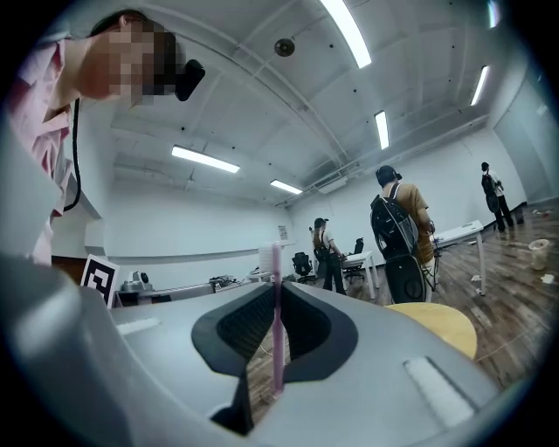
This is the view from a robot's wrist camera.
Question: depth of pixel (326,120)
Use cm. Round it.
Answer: Around 235 centimetres.

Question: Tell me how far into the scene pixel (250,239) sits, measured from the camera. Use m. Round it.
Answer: Estimated at 3.80 metres.

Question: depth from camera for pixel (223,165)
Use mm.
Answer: It's roughly 2137 millimetres from the lens.

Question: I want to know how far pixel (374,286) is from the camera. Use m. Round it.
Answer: About 2.19 metres.

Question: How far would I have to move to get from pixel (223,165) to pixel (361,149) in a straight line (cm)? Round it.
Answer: roughly 379 centimetres

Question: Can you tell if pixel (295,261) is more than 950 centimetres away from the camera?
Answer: Nope.

